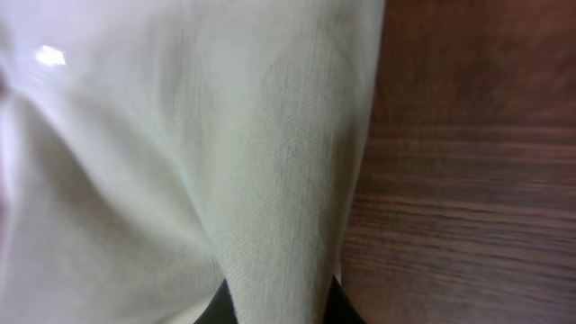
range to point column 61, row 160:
6 in.
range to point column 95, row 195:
6 in.
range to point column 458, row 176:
4 in.
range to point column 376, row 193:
5 in.
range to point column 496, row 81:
4 in.
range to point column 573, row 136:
4 in.
